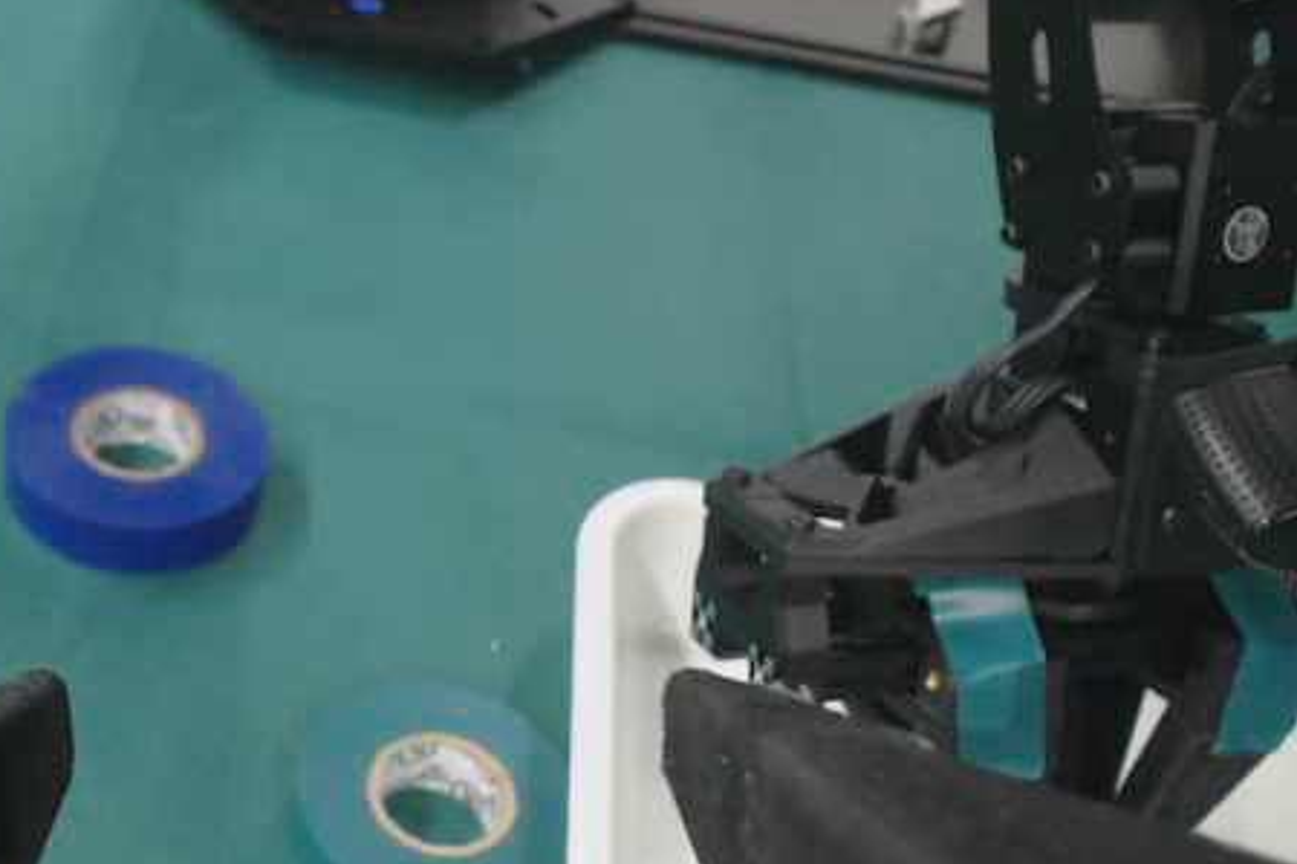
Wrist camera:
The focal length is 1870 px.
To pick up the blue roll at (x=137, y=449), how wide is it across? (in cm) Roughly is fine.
7 cm
